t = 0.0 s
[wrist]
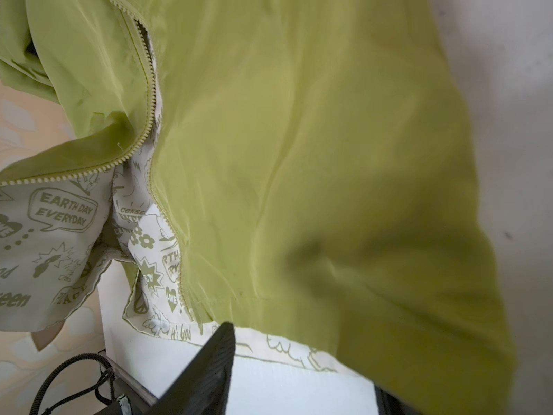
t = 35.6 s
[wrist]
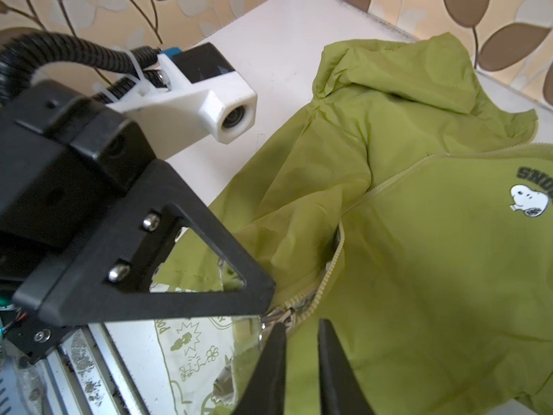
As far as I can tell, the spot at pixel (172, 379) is 28 cm from the camera.
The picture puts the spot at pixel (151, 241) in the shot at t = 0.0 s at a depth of 27 cm.
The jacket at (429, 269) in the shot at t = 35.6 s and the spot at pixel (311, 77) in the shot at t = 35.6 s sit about 38 cm from each other.
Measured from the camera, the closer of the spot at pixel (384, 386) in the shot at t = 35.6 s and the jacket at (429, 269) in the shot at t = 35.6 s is the spot at pixel (384, 386) in the shot at t = 35.6 s.
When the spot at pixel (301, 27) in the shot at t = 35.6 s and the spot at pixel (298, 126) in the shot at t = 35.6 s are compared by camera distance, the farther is the spot at pixel (301, 27) in the shot at t = 35.6 s.
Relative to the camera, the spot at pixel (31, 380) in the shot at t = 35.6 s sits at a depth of 29 cm.
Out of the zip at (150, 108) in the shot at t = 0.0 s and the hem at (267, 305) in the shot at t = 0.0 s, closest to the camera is the hem.
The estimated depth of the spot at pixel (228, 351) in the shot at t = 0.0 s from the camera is 9 cm.
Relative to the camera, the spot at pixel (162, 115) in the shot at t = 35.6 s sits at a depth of 12 cm.
